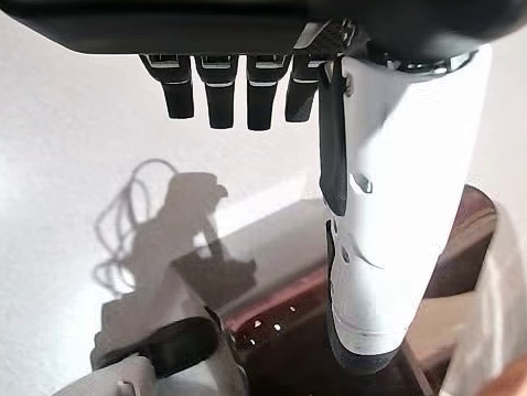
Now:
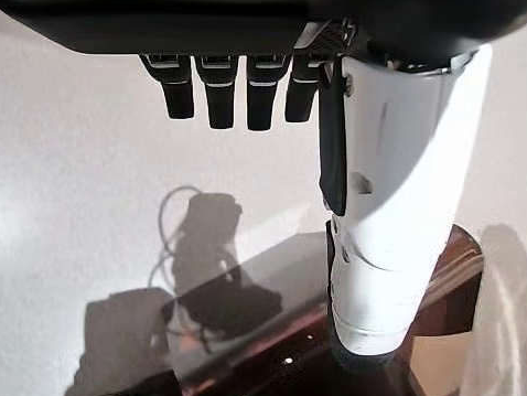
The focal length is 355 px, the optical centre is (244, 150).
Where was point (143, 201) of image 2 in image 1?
[154, 160]
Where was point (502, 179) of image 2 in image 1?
[498, 158]
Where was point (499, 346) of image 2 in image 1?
[485, 312]
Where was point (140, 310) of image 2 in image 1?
[151, 265]
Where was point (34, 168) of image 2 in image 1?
[43, 121]
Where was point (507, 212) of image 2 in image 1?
[501, 189]
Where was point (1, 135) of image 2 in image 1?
[8, 85]
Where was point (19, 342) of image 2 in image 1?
[31, 291]
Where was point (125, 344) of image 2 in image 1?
[136, 297]
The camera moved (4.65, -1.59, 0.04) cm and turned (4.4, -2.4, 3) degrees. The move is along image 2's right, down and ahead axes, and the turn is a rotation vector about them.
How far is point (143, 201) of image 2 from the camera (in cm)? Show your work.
In image 1: (154, 160)
Lens distortion: small
Corrected for the turn = (154, 160) rotated by (-4.4, 2.4, -3) degrees = (171, 191)
Parallax in x = 171 - 143 = 28 px
Pixels from centre = 171 - 244 = -73 px
Depth = (focal length * move right - pixels from centre * move ahead) / parallax = (355 * 4.65 - (-73) * 0.04) / 28 = (1650.75 - (-2.92)) / 28 = 1653.67 / 28 = 59.1 cm
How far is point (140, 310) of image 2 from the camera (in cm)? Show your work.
In image 1: (151, 265)
Lens distortion: small
Corrected for the turn = (151, 265) rotated by (-4.4, 2.4, -3) degrees = (171, 299)
Parallax in x = 171 - 140 = 31 px
Pixels from centre = 171 - 244 = -73 px
Depth = (focal length * move right - pixels from centre * move ahead) / parallax = (355 * 4.65 - (-73) * 0.04) / 31 = (1650.75 - (-2.92)) / 31 = 1653.67 / 31 = 53.3 cm
